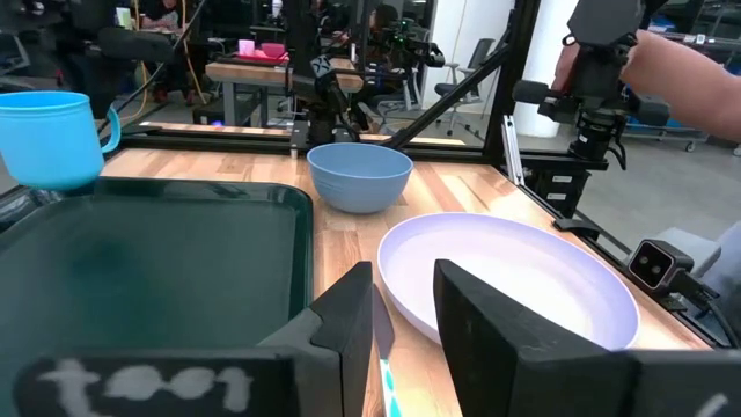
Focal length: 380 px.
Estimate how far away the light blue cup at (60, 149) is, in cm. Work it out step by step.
Actual span ≈ 10.4 cm
Edges: (60, 92), (60, 190)
Span in pixels = 190 − 92 = 98 px
Depth = focal length × actual span / span in pixels = 380 × 10.4 / 98 = 40.3 cm
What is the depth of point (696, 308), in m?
0.406
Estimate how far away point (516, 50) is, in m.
0.708
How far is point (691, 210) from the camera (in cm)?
288.7
